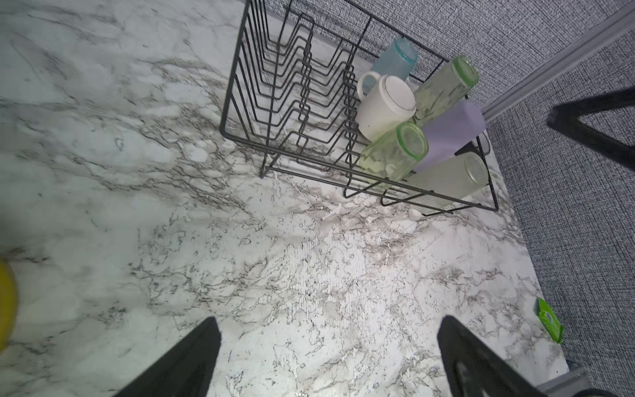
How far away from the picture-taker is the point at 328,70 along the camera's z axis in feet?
1.553

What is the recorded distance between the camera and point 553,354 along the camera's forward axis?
0.503 m

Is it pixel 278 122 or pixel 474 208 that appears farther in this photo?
pixel 474 208

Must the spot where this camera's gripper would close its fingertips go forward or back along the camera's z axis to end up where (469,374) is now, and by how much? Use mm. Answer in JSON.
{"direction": "back", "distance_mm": 24}

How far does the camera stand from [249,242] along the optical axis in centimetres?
29.6

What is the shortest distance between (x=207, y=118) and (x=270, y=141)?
94 millimetres

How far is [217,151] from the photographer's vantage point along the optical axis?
31.6cm

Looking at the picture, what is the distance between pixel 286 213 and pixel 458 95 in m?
0.377

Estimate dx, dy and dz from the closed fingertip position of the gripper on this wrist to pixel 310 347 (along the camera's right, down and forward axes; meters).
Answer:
(-0.018, 0.125, 0.192)

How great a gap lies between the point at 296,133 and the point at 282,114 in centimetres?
4.8

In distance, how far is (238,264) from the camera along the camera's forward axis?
0.925ft

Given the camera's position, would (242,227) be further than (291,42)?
No

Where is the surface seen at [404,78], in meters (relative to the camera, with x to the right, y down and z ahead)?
(0.145, -0.210, 0.400)

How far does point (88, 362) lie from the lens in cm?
20.2

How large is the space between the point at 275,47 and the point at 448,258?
52.0 cm

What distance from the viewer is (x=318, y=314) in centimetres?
30.5

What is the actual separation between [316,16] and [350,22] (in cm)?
8.6

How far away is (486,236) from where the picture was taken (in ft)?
1.751

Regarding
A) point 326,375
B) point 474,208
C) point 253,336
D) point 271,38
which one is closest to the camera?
point 253,336

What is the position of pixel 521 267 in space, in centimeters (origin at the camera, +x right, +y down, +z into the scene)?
(49.6, 15.2, 55.7)

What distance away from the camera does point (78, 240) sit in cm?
22.5

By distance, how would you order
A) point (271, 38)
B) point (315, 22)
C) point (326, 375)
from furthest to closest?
1. point (315, 22)
2. point (271, 38)
3. point (326, 375)

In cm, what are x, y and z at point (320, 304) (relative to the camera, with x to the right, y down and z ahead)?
(-0.5, 13.4, 31.1)

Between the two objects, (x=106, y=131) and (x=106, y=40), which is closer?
(x=106, y=131)

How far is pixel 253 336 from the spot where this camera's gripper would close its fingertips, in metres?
0.213

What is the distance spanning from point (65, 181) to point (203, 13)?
12.79 inches

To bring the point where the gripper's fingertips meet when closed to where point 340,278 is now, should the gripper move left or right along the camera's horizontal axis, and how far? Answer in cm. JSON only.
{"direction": "right", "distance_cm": 2.5}
